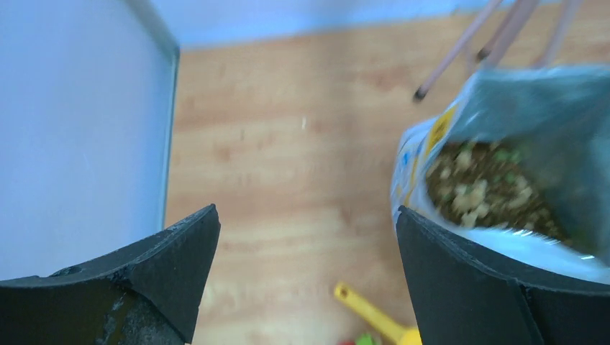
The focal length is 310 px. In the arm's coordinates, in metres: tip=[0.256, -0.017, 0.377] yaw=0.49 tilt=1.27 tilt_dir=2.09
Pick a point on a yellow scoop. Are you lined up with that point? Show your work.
Yellow scoop: pixel (354, 302)
Going straight down, the gripper lands at: (332, 271)
Offset right in the picture ≈ 0.032 m
Offset up in the picture ≈ -0.046 m
Picture right, in the arm's axes = (cos(yaw), sin(yaw)) = (cos(0.49), sin(0.49)) = (0.882, 0.471)
Picture up, in the arm's axes = (-sin(yaw), cos(yaw)) = (-0.471, 0.882)
Move = offset right × picture right + offset up × picture up = 0.032 × (0.882, 0.471) + (-0.046) × (-0.471, 0.882) = (0.050, -0.025) m
New position = tip + move = (0.256, -0.017) + (0.050, -0.025) = (0.306, -0.042) m
Distance to move = √(0.050² + (-0.025)²) = 0.056 m
Lined up (within 0.02 m)? 0.056 ≥ 0.02, so no
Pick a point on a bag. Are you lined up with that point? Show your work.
Bag: pixel (539, 109)
Going straight down, the gripper lands at: (332, 271)
Offset right in the picture ≈ 0.212 m
Offset up in the picture ≈ 0.132 m
Picture right, in the arm's axes = (cos(yaw), sin(yaw)) = (cos(0.49), sin(0.49)) = (0.882, 0.471)
Picture up, in the arm's axes = (-sin(yaw), cos(yaw)) = (-0.471, 0.882)
Move = offset right × picture right + offset up × picture up = 0.212 × (0.882, 0.471) + 0.132 × (-0.471, 0.882) = (0.125, 0.216) m
New position = tip + move = (0.256, -0.017) + (0.125, 0.216) = (0.381, 0.199) m
Distance to move = √(0.125² + 0.216²) = 0.250 m
Lined up (within 0.02 m)? 0.250 ≥ 0.02, so no
